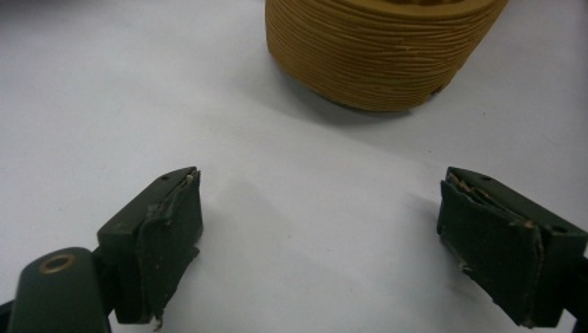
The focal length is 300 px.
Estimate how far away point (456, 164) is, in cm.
11.4
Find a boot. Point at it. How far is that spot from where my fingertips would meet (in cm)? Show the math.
Where the fingertips would meet: at (317, 183), depth ≈ 11.2 cm
Boot: at (382, 47), depth ≈ 9.4 cm
Forward = object depth - fingertip depth = 9.4 - 11.2 = -1.8 cm
Right of the fingertips ≈ 1.9 cm
Down from the fingertips ≈ -4.4 cm
Total distance = √(forward² + right² + down²) = √((-1.8)² + 1.9² + (-4.4)²) = 5.1 cm
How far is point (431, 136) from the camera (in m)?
0.120
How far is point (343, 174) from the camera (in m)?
0.113
